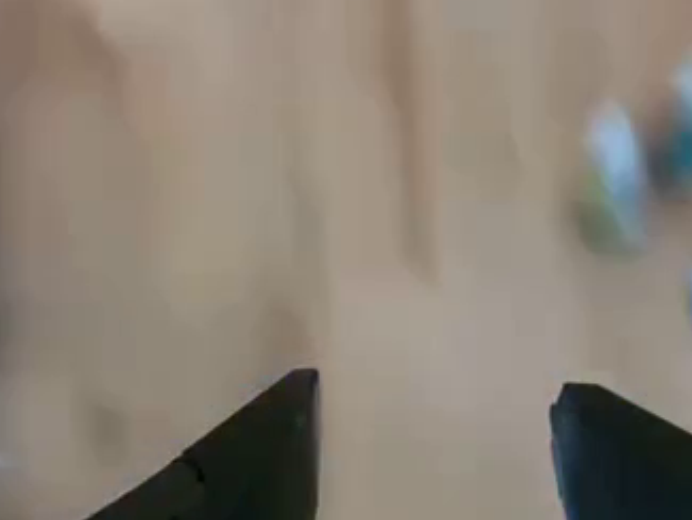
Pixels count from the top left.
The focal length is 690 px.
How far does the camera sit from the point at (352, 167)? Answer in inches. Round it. 11 in
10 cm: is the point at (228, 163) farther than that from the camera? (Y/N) Y
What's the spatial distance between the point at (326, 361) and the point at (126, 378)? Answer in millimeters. 74 mm
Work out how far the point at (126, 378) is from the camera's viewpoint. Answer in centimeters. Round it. 26 cm
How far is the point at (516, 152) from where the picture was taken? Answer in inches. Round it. 11 in
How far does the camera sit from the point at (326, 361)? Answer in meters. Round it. 0.25 m
